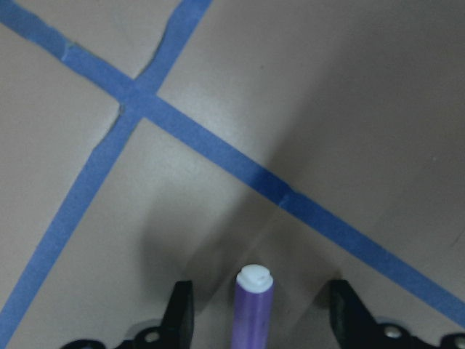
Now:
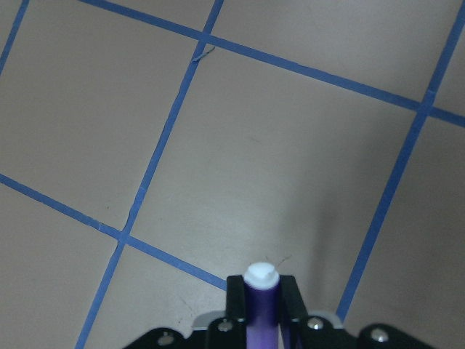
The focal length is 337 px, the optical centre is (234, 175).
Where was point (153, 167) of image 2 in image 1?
out of view
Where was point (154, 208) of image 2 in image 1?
[244, 30]
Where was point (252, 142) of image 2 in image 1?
out of view
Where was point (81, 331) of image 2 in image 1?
[4, 306]
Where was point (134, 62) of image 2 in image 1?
out of view
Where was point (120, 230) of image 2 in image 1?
[132, 75]
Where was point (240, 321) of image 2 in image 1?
on the gripper
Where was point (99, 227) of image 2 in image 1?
[62, 55]
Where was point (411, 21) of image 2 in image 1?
out of view
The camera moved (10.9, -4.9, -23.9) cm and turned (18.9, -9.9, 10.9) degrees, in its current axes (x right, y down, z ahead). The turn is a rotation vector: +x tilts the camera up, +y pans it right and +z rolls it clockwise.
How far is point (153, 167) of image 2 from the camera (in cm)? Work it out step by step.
Same point in image 1: out of view, so can't triangulate
Depth by eye ≈ 37.8 cm
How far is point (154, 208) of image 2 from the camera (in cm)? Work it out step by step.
Same point in image 1: (244, 30)
Lens distortion: small
With the camera's turn undone = (244, 30) rotated by (-18.9, 9.9, -10.9) degrees = (284, 143)
Disparity in x = 284 - 154 = 130 px
Pixels from centre = 284 - 234 = 50 px
Depth = (focal length × move right - pixels from centre × move ahead) / disparity = (337 × 10.9 - 50 × (-23.9)) / 130 = (3673.3 - (-1195)) / 130 = 4868.3 / 130 = 37.4 cm
